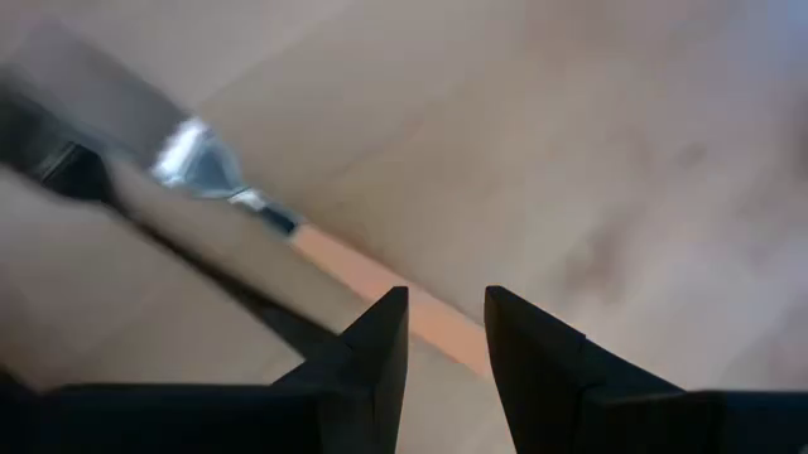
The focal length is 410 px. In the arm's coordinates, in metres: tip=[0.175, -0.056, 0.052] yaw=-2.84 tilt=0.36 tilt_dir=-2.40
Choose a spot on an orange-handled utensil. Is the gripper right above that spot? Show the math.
Orange-handled utensil: pixel (366, 280)
Going straight down, the gripper lands at: (384, 250)
Offset right in the picture ≈ -0.007 m
Offset up in the picture ≈ -0.012 m
Picture right, in the arm's axes = (cos(yaw), sin(yaw)) = (cos(-2.84), sin(-2.84)) = (-0.955, -0.297)
Picture up, in the arm's axes = (-sin(yaw), cos(yaw)) = (0.297, -0.955)
Move = offset right · picture right + offset up · picture up = -0.007 · (-0.955, -0.297) + (-0.012) · (0.297, -0.955) = (0.003, 0.014) m
Goal = tip + move = (0.175, -0.056) + (0.003, 0.014) = (0.178, -0.042) m
Length of the move = √(0.003² + 0.014²) = 0.014 m
Lined up (within 0.02 m)? 0.014 < 0.02, so yes
